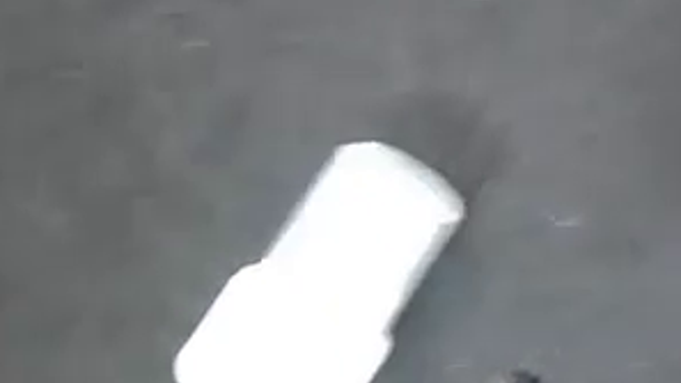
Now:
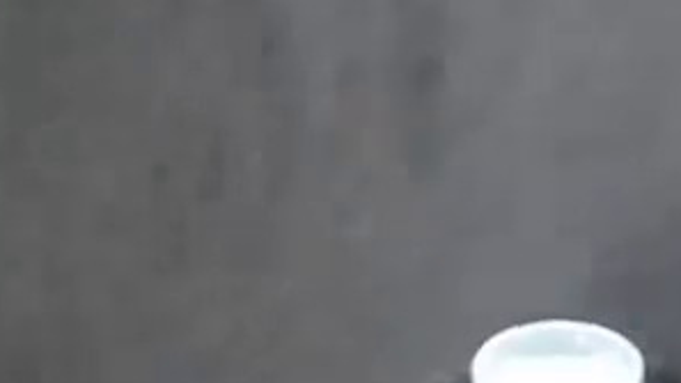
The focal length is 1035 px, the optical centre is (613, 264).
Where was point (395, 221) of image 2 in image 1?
[209, 49]
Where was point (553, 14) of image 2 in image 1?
out of view
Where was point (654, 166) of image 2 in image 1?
out of view
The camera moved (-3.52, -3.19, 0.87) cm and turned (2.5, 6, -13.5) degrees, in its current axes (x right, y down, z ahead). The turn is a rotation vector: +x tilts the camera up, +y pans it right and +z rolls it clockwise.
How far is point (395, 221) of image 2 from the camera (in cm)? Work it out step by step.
Match in image 1: (209, 49)
Lens distortion: small
Without the rotation = (209, 49) rotated by (-2.5, -6, 13.5) degrees = (144, -17)
Parallax in x = 144 − 395 = -251 px
Pixels from centre = 144 − 613 = -469 px
Depth = (focal length × move right − pixels from centre × move ahead) ÷ parallax = (1035 × (-3.52) − (-469) × 0.87) ÷ (-251) = (-3643.2 − (-408.03)) ÷ (-251) = -3235.17 ÷ (-251) = 12.9 cm
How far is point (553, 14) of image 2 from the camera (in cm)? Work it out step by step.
Match in image 1: out of view, so can't triangulate
Depth ≈ 12.0 cm
